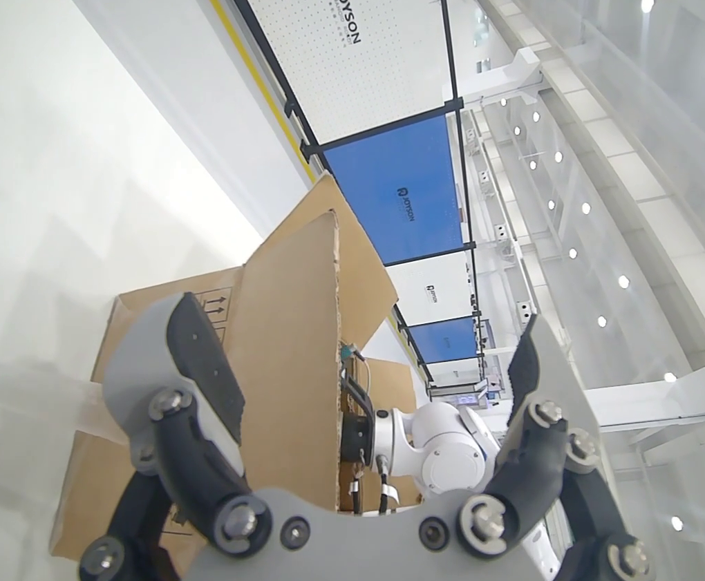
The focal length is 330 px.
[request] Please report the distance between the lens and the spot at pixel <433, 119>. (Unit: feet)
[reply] 7.3 ft
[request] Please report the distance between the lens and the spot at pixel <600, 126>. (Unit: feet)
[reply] 17.3 ft
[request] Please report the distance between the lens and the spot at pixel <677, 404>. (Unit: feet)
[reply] 13.4 ft
